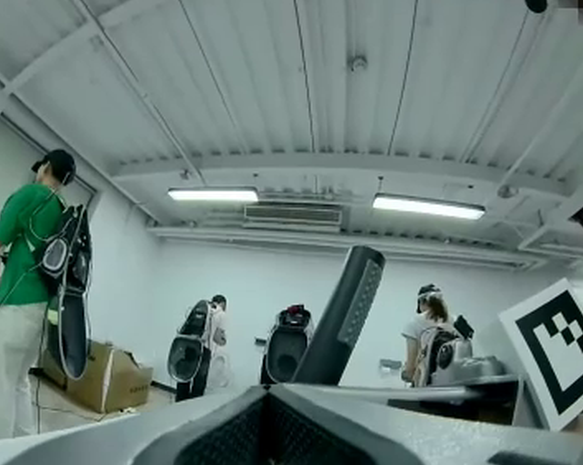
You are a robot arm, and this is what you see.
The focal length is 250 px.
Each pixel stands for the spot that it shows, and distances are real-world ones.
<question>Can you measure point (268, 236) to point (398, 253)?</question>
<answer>1931 millimeters</answer>
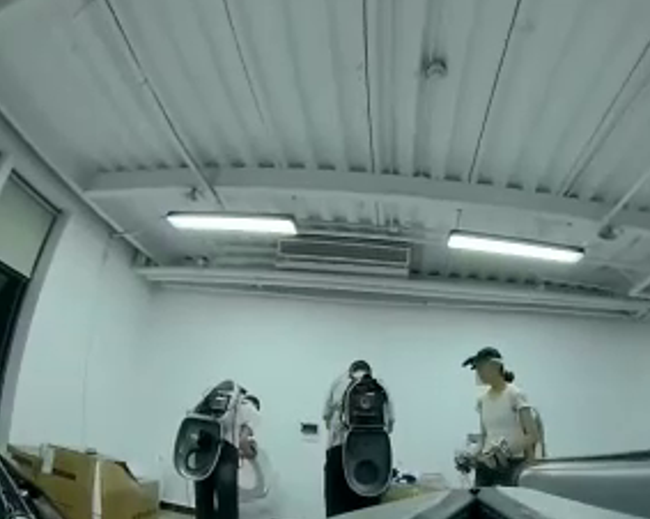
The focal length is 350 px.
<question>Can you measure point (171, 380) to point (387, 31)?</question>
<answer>3954 millimeters</answer>
